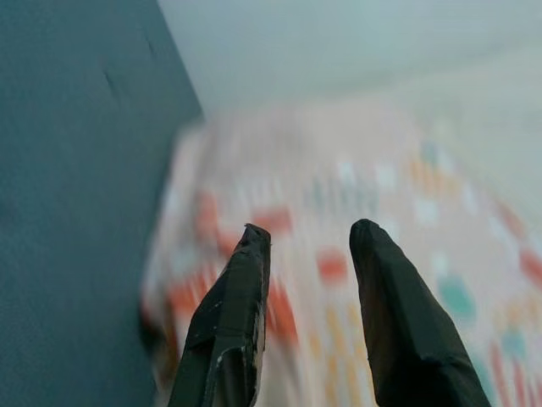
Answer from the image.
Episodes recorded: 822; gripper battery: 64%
Is the spot at (x=77, y=194) less than 500 millimeters away from where the picture was taken? Answer yes or no.
Yes

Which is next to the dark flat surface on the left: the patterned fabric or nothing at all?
The patterned fabric

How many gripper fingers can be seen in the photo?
Two gripper fingers can be seen.

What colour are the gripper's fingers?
Black

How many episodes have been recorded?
822 episodes

Is the spot at (x=144, y=125) nearer the camera than the spot at (x=456, y=75) is? Answer yes or no.
Yes

Determine whether the spot at (x=461, y=204) is located at a distance greater than 540 millimeters from the camera. Answer yes or no.
No

